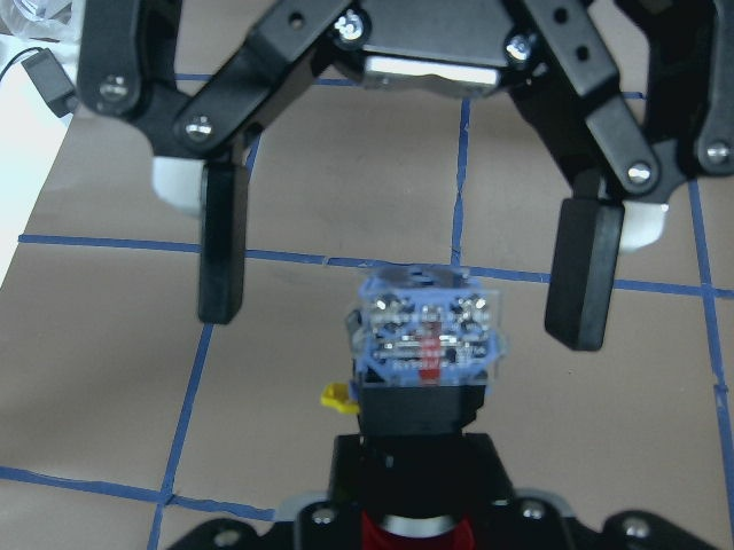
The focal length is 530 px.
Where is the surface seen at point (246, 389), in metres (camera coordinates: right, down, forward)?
(-0.118, 0.108, 0.498)

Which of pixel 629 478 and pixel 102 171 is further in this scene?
pixel 102 171

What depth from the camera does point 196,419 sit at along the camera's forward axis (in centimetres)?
49.0

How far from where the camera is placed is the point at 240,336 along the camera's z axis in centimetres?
52.0

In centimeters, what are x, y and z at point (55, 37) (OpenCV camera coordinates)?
(-45.1, -33.8, 75.3)

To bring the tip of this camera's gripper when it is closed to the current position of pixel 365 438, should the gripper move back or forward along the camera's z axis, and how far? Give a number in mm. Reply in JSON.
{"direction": "back", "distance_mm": 21}

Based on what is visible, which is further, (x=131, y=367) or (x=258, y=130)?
(x=131, y=367)

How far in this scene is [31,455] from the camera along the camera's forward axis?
486 millimetres

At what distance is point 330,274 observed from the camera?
0.54 meters

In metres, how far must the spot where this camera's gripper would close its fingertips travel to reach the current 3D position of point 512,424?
0.34

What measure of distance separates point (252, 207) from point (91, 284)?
186 millimetres

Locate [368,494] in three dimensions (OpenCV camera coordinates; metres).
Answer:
(-0.001, 0.056, 0.134)

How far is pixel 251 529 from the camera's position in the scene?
4.26 inches

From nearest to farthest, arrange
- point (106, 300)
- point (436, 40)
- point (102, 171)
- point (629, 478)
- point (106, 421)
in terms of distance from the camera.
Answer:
point (436, 40), point (629, 478), point (106, 421), point (106, 300), point (102, 171)

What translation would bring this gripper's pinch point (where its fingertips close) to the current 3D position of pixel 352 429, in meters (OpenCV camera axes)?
(-0.029, 0.081, 0.316)

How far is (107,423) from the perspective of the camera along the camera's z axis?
1.621 ft

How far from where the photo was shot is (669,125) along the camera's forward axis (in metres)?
0.14

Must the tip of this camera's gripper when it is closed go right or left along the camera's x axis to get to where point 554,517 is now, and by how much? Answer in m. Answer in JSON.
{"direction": "right", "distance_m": 0.027}

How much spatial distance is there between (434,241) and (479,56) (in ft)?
1.42

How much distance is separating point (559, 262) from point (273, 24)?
0.320 feet

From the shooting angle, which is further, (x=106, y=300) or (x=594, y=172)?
(x=106, y=300)

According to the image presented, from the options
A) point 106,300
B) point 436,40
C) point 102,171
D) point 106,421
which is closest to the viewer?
point 436,40

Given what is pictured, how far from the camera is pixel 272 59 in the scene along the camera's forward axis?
0.12 meters

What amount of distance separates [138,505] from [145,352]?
14.0cm

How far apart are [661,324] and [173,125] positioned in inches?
19.65

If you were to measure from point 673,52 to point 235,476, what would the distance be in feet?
1.48

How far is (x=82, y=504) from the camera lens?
18.33 inches
